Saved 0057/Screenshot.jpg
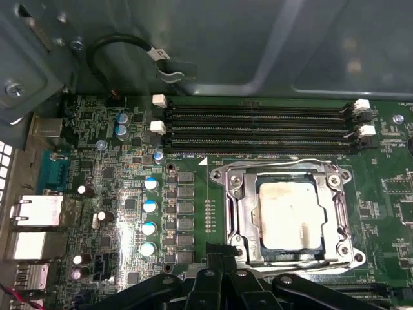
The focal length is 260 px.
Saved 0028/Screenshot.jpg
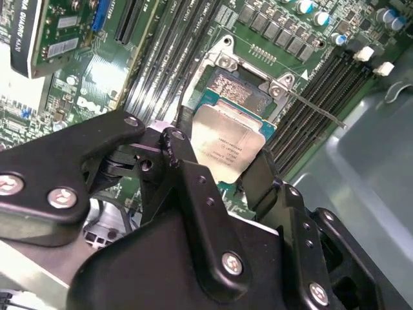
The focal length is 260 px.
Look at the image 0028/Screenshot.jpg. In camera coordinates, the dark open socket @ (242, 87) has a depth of 20.1 cm.
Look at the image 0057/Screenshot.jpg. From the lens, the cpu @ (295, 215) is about 17.0 cm away.
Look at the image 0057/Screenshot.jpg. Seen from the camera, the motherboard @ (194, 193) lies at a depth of 17.9 cm.
